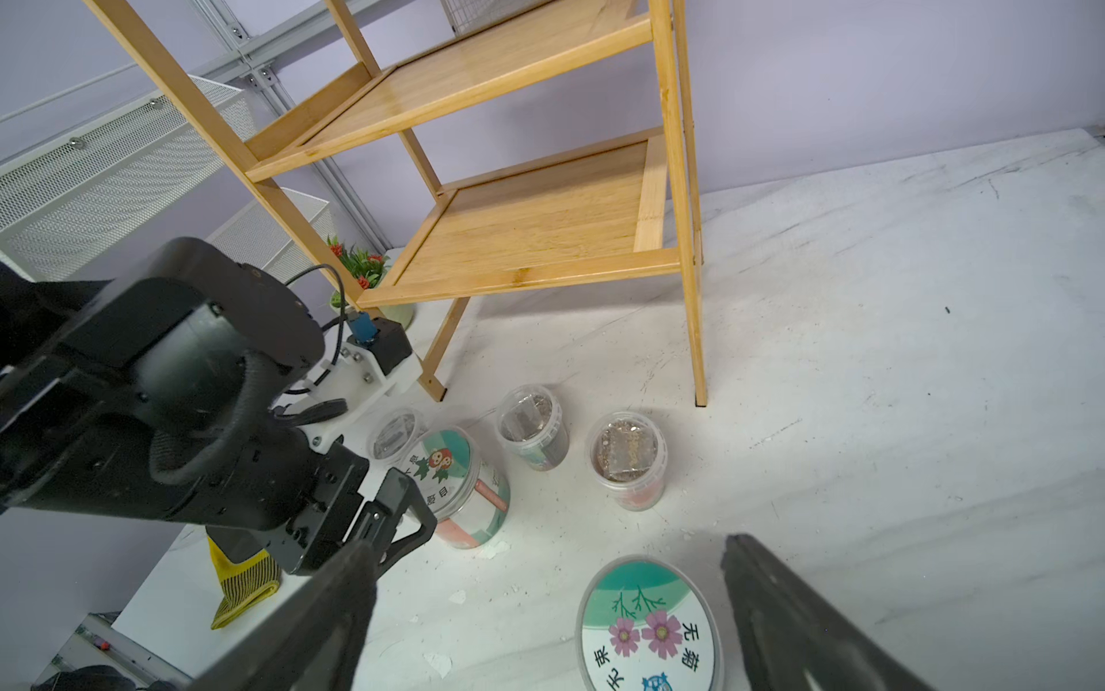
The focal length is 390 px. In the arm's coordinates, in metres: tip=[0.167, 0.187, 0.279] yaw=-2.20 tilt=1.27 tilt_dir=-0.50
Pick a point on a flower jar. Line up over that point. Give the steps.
Flower jar: at (649, 628)
Where the gripper would land: (668, 667)
Gap right in the picture ~ -0.007 m
Gap up in the picture ~ 0.017 m
Picture right, in the arm's axes = (cos(yaw), sin(yaw)) = (cos(-2.20), sin(-2.20)) = (-0.589, -0.808)
Picture up, in the arm's axes = (-sin(yaw), cos(yaw)) = (0.808, -0.589)
Move = gap right * picture right + gap up * picture up = -0.007 * (-0.589, -0.808) + 0.017 * (0.808, -0.589) = (0.018, -0.004) m
New position = tip + move = (0.167, 0.187) + (0.018, -0.004) = (0.185, 0.183) m
Length of the move = sqrt(0.018**2 + (-0.004)**2) = 0.018 m
Already lined up (within 0.02 m)? 0.018 < 0.02, so yes
